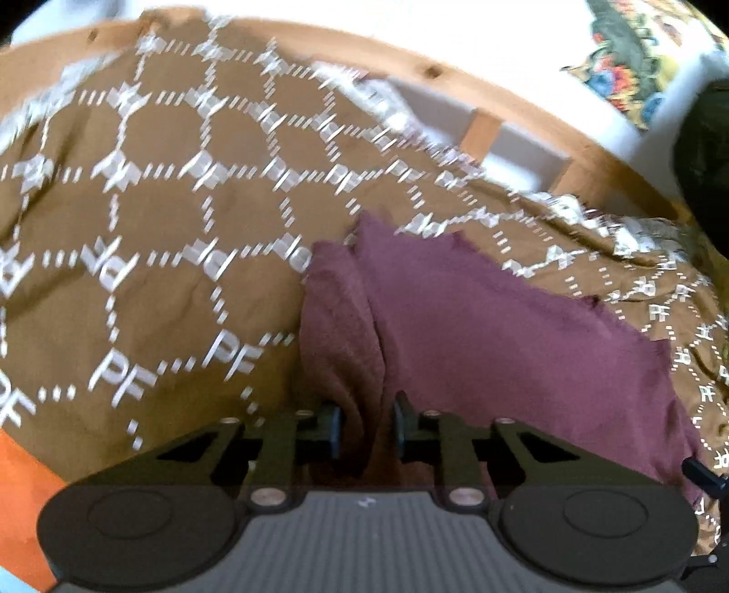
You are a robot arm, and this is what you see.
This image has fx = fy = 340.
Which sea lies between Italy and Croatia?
The Adriatic Sea
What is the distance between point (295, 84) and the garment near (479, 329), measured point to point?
About 0.296 m
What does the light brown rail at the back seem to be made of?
Wood
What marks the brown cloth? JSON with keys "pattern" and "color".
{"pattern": "dashed grid", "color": "white"}
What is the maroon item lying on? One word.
Fabric
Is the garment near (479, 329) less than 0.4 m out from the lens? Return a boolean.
True
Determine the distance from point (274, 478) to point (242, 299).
About 0.155 m
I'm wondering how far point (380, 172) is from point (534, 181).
About 0.362 m
